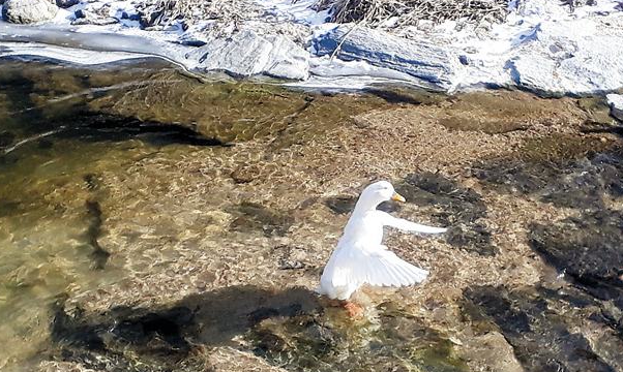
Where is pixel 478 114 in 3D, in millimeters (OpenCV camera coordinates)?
(1636, -704, 6479)

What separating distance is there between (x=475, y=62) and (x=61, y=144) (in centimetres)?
429

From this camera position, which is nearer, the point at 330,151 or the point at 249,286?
the point at 249,286

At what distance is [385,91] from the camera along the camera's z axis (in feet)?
22.8

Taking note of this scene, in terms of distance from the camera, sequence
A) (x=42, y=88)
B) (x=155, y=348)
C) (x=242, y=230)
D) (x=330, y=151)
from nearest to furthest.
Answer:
(x=155, y=348), (x=242, y=230), (x=330, y=151), (x=42, y=88)

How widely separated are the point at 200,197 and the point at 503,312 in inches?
97.2

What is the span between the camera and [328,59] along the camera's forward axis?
742 cm

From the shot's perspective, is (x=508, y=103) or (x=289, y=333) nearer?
(x=289, y=333)

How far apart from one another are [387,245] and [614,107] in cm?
312

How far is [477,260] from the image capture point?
15.2ft

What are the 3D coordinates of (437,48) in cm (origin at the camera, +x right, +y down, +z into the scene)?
(139, -153, 735)

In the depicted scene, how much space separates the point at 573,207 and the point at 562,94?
2.00 m

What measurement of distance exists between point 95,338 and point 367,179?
8.38 feet

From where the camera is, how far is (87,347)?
3956mm

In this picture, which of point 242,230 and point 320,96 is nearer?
point 242,230

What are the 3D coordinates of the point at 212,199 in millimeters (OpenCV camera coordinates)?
(-778, 110, 5276)

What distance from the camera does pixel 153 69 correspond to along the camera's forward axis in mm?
7431

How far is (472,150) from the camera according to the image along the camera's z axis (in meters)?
5.91

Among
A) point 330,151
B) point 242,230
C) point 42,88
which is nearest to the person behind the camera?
point 242,230

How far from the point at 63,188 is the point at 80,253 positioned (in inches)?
34.6

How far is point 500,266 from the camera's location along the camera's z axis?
4.58m

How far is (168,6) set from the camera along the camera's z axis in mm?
8538

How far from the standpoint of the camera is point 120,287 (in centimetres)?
441
